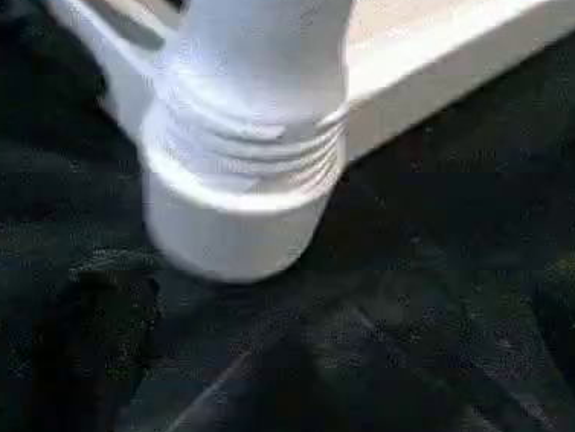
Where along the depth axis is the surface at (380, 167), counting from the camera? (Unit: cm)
It's 27.3 cm away.
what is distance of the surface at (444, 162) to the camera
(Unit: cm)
The surface at (444, 162) sits about 28.2 cm away.
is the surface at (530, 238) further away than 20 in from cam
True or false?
false
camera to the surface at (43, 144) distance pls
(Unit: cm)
That's 24.8 cm.
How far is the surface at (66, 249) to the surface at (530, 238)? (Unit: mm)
Close to 190 mm.
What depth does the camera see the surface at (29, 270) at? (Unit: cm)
Roughly 20.8 cm from the viewpoint.
